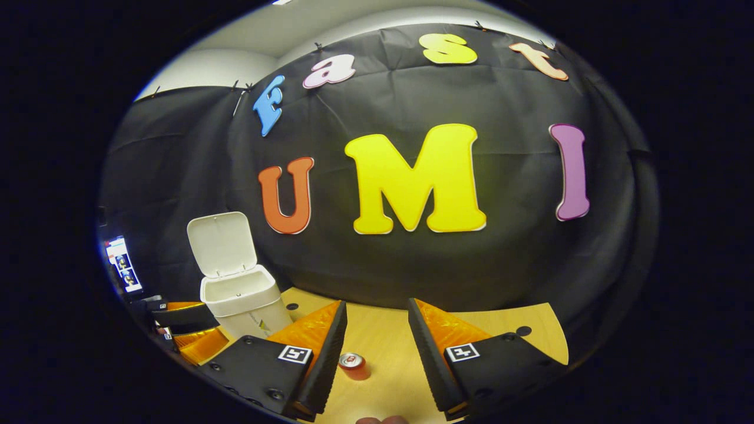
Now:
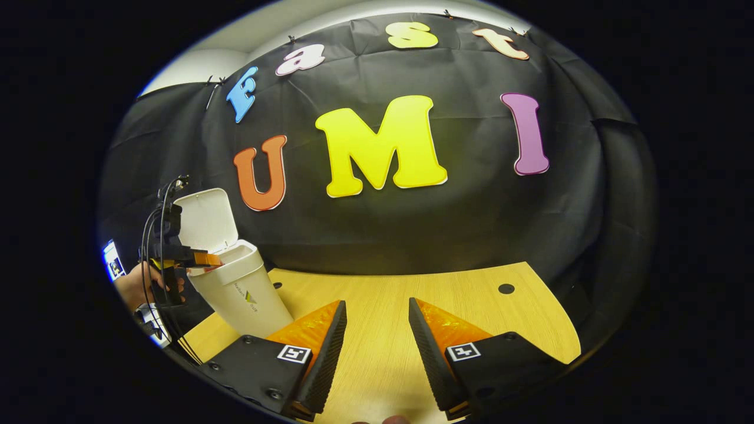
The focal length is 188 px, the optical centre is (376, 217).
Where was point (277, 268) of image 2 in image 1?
[294, 288]
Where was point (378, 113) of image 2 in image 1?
[415, 143]
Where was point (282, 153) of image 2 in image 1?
[308, 177]
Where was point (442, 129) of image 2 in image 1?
[484, 167]
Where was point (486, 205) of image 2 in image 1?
[521, 251]
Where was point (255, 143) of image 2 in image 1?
[281, 162]
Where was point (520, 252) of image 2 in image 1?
[545, 295]
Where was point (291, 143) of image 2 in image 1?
[318, 168]
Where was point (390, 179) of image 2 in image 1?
[424, 221]
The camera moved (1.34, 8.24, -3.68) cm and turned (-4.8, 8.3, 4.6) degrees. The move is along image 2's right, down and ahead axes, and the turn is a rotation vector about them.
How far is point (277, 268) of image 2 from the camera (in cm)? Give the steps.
In image 1: (294, 288)
Lens distortion: too large to triangulate
Estimated depth ≈ 80.5 cm
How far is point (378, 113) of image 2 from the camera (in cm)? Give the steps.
In image 1: (415, 143)
Lens distortion: too large to triangulate
Estimated depth ≈ 47.3 cm
